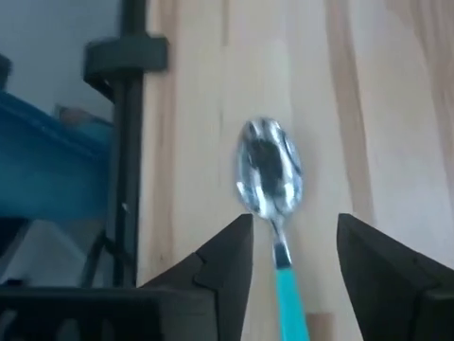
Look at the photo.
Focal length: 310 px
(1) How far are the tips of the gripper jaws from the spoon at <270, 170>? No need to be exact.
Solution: My estimate: 0.07 metres.
